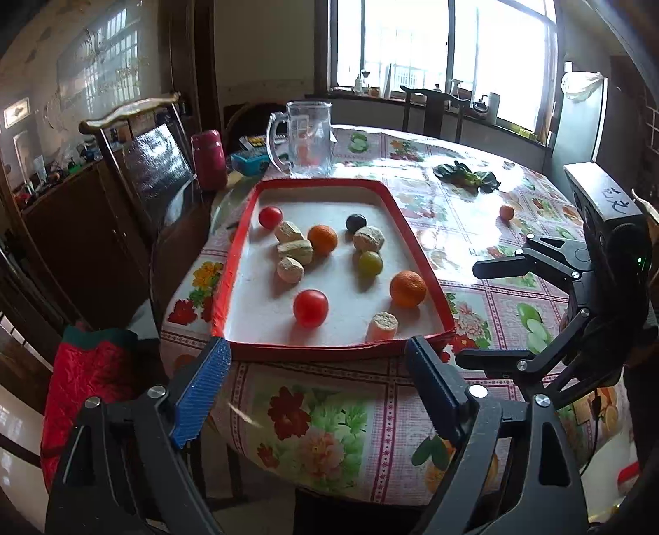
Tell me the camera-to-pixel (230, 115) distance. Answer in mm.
1647 millimetres
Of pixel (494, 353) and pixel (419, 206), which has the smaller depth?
Pixel (494, 353)
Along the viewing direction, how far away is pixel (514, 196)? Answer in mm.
464 millimetres
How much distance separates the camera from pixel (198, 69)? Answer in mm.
1218 millimetres
